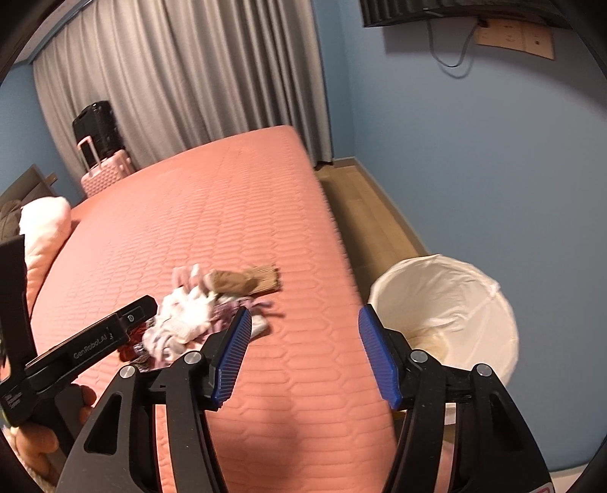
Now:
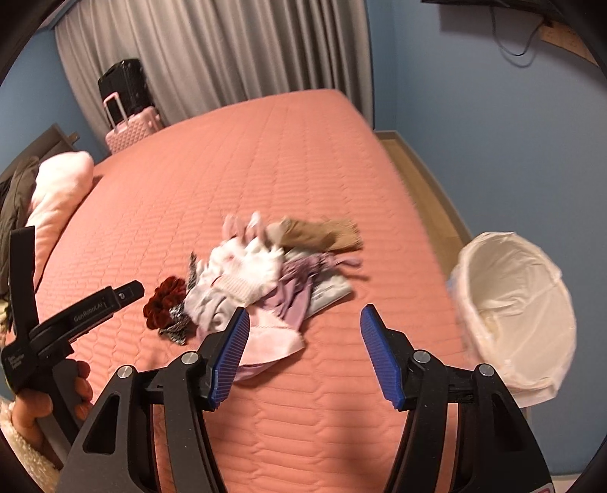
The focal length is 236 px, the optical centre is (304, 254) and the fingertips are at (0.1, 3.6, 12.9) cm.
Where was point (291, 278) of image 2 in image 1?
[218, 319]
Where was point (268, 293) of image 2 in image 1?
[205, 331]
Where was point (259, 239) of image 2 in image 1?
[199, 287]
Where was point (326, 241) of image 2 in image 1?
[249, 286]
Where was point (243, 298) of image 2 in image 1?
[184, 336]
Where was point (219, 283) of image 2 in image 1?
[166, 325]
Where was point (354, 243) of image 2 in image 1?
[273, 286]
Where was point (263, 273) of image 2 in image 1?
[201, 315]
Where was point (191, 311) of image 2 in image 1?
[148, 347]
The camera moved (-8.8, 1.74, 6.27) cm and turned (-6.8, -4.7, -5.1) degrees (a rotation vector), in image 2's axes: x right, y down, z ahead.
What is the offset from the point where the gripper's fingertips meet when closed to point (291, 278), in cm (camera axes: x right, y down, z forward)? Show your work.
Match in image 1: (218, 319)
Lens distortion: too large to triangulate
Depth ≈ 26.7 cm
Right of the camera = (x - centre x) * depth / focal length = (291 - 304) * 26.7 / 236 = -1.5 cm
Down from the camera = (y - centre y) * depth / focal length = (278 - 254) * 26.7 / 236 = 2.7 cm
From the fingertips = (right, down, depth) - fingertips = (-1.5, 2.7, 26.7) - (0.1, 3.6, 12.9) = (-1.6, -0.9, 13.8) cm
Between the fingers? no
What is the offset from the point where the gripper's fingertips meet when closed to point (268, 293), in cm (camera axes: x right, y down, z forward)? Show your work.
Match in image 1: (205, 331)
Lens distortion: too large to triangulate
Depth ≈ 27.8 cm
Right of the camera = (x - centre x) * depth / focal length = (268 - 304) * 27.8 / 236 = -4.2 cm
Down from the camera = (y - centre y) * depth / focal length = (293 - 254) * 27.8 / 236 = 4.6 cm
From the fingertips = (right, down, depth) - fingertips = (-4.2, 4.6, 27.8) - (0.1, 3.6, 12.9) = (-4.3, 1.0, 14.9) cm
Between the fingers? no
